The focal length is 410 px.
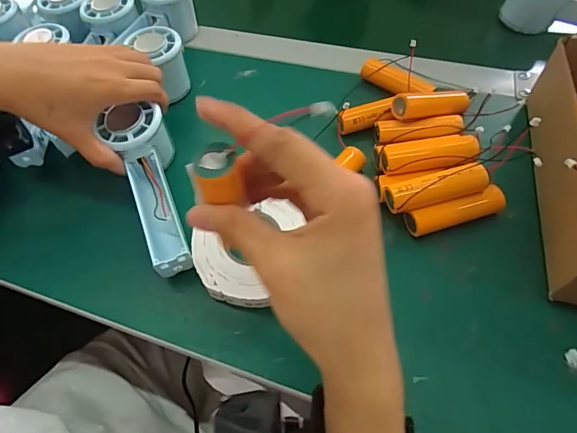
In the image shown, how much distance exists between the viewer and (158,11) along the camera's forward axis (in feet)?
1.319

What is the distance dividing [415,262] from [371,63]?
200mm

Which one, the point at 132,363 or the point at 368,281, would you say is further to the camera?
the point at 132,363

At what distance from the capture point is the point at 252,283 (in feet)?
0.960

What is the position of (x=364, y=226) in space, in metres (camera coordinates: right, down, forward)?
(0.030, 0.003, 0.169)

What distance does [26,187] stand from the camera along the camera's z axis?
1.163 feet

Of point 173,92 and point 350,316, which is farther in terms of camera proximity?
point 173,92

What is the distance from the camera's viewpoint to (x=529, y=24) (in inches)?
17.34

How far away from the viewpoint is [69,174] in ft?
1.213

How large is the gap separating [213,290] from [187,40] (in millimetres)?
307

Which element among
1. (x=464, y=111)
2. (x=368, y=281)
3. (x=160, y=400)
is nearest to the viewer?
(x=368, y=281)

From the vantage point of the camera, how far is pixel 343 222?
0.170 metres

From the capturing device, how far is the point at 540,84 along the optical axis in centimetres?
35.3

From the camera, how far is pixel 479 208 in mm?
321

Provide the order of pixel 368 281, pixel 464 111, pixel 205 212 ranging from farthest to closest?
1. pixel 464 111
2. pixel 205 212
3. pixel 368 281

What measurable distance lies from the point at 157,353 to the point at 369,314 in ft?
1.209

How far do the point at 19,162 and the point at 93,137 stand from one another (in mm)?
117

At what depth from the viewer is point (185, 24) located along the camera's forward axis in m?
0.429

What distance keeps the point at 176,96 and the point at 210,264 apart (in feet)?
0.635

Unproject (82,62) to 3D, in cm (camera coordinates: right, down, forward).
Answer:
(-15.0, -11.2, 27.1)

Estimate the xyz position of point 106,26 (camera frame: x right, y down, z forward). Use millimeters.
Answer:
(-191, -198, 388)

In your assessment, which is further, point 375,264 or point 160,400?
point 160,400

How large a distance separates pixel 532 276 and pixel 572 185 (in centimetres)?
7.6
